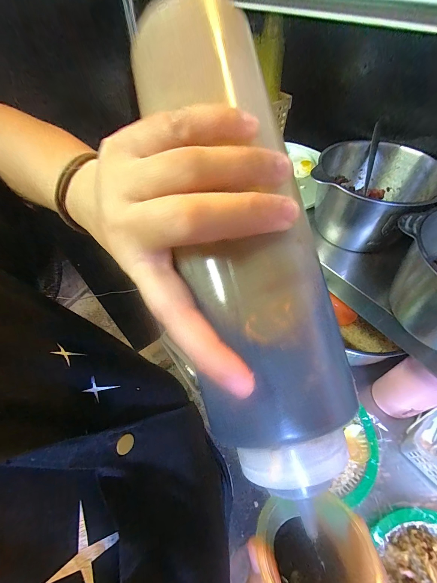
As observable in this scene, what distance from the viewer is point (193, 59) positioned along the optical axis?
0.170 meters

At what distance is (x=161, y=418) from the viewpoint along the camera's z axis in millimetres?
232

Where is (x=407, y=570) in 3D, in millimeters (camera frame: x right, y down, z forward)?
(281, 415, 337)

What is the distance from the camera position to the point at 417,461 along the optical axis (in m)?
0.432

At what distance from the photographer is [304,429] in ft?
0.316

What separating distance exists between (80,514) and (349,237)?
0.449 m

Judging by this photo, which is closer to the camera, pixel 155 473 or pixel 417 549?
pixel 155 473

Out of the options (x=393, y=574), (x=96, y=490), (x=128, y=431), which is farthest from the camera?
(x=393, y=574)

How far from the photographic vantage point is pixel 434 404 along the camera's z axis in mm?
422

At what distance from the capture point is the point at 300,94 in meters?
0.596

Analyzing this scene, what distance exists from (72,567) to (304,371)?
18.7 centimetres

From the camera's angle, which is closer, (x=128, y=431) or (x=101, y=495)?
(x=101, y=495)

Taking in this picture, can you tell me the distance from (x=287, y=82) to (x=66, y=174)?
0.594 m

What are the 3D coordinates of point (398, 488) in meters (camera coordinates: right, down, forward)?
(0.327, 0.360, 0.424)

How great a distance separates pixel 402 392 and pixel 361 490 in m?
0.189

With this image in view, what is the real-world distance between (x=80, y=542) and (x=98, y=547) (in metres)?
0.014

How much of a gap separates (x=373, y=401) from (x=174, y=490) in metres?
0.513

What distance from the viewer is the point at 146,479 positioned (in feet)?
0.659

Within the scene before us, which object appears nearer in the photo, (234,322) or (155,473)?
(234,322)

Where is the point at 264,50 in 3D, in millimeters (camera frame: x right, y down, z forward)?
(94, -482, 551)

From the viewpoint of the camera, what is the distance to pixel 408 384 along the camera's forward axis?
43.6 cm

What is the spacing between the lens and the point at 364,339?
1.867 feet

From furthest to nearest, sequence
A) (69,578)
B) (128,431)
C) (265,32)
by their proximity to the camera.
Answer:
(265,32) > (128,431) > (69,578)
